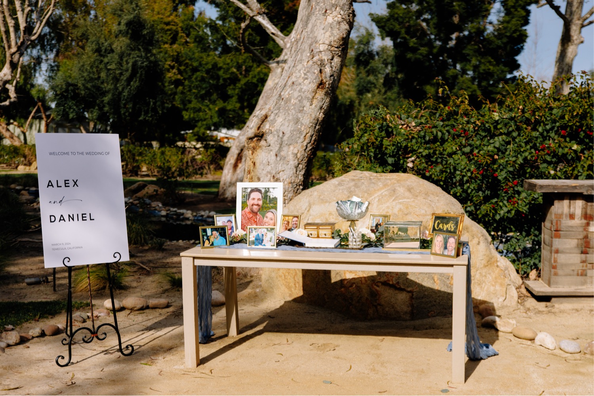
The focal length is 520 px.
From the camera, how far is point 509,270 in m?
5.91

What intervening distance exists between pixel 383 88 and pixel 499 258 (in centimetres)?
2631

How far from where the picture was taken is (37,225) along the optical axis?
952 centimetres

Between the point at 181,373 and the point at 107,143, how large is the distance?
2.04 metres

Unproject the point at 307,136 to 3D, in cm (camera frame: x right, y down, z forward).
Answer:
(15, -86, 715)

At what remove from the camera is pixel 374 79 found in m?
33.3

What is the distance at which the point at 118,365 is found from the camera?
4.20 metres

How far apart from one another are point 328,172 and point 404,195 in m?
13.0

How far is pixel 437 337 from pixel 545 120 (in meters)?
3.08

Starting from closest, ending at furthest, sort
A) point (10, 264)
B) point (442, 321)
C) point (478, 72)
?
1. point (442, 321)
2. point (10, 264)
3. point (478, 72)

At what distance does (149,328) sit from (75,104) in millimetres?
22578

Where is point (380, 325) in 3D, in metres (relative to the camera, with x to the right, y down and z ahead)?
(0.83, 1.27, 5.17)

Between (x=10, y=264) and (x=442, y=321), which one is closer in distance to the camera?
(x=442, y=321)

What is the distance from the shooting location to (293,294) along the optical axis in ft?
19.6

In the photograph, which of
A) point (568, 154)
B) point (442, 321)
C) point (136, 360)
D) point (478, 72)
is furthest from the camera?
point (478, 72)

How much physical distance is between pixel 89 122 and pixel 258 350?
88.6ft

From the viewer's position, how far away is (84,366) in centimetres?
419

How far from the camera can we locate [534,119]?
244 inches

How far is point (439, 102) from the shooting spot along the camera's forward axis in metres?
7.09

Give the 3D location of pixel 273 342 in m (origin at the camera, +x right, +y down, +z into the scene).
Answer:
(-0.21, 1.32, 4.71)

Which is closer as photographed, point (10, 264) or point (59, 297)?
point (59, 297)

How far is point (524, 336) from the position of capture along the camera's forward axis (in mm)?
4707
